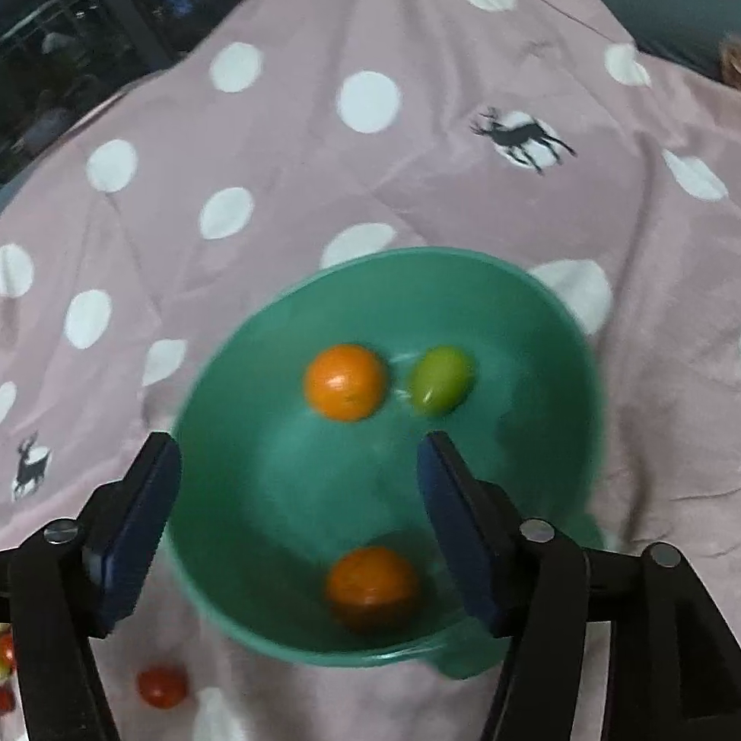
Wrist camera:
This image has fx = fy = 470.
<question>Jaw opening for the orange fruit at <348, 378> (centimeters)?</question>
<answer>4.8 centimeters</answer>
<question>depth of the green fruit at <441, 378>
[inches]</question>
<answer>9.5 inches</answer>
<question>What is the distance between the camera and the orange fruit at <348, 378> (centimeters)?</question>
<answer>26.1 centimeters</answer>
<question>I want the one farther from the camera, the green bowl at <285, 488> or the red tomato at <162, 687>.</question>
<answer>The green bowl</answer>
